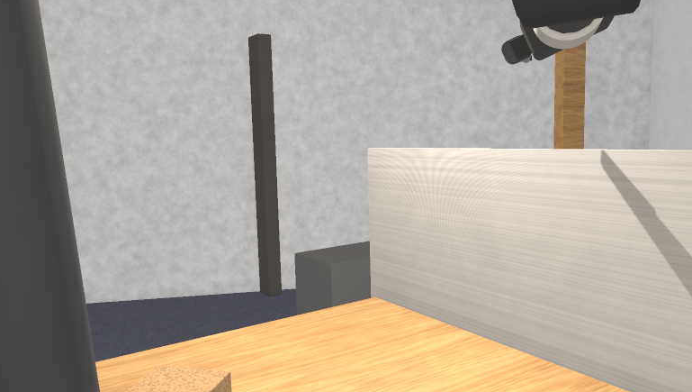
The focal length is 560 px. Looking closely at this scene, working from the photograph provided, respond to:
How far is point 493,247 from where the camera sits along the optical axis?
2.280 ft

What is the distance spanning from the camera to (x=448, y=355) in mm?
666

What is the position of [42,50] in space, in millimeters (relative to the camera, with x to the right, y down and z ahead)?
(-109, -52, 200)

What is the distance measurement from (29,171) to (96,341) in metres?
2.622

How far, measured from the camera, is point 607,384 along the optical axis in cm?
58.1

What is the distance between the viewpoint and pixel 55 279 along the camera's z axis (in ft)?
0.652

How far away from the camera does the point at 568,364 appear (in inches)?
24.43

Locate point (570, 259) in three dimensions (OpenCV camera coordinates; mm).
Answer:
(242, 68, 607)

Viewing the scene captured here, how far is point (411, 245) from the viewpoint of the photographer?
824 mm

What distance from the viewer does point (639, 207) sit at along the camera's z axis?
54.0 centimetres

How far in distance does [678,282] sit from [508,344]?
226 millimetres

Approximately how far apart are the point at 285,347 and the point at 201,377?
0.247 metres

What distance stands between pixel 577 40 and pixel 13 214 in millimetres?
390

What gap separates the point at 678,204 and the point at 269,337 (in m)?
0.498

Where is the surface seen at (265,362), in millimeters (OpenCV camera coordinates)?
(-96, 197, 658)

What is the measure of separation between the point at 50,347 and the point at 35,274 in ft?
0.090

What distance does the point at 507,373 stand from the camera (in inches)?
24.13

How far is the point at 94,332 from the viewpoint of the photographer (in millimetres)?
2620
